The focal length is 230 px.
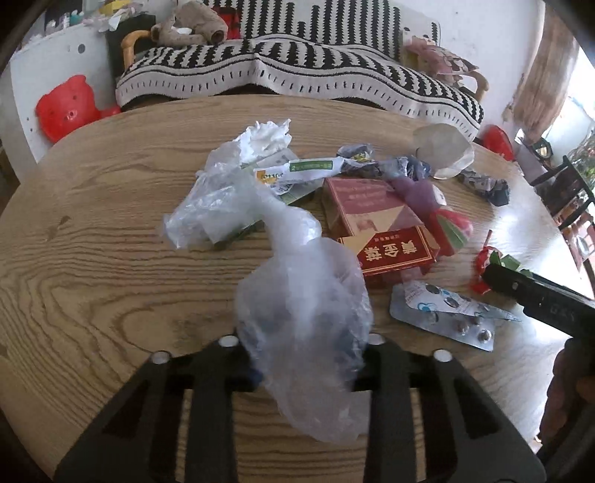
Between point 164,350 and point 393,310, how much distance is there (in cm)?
14.3

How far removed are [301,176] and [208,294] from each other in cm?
10.6

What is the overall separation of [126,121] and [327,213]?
376 mm

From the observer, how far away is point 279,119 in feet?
0.894

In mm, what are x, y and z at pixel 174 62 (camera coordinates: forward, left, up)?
(557, 460, 661)

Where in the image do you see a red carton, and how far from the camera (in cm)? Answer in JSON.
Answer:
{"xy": [387, 242], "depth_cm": 12.7}

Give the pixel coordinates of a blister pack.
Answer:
(446, 316)

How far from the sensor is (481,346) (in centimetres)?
11.9

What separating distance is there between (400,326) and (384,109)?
0.874 metres

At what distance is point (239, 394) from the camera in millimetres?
98

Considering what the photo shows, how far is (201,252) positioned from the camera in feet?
0.479

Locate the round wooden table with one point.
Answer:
[93, 260]

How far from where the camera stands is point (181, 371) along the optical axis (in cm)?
6.4

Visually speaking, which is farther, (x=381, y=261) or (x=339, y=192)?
(x=339, y=192)

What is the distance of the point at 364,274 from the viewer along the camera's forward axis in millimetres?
117

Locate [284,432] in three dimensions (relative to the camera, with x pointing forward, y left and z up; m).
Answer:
(0.088, 0.008, -0.100)

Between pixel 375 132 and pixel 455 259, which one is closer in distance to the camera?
pixel 455 259

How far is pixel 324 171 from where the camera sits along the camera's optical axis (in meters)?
0.168

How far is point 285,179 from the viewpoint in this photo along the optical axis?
163 mm

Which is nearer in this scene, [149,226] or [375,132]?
[149,226]

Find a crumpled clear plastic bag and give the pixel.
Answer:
(301, 297)
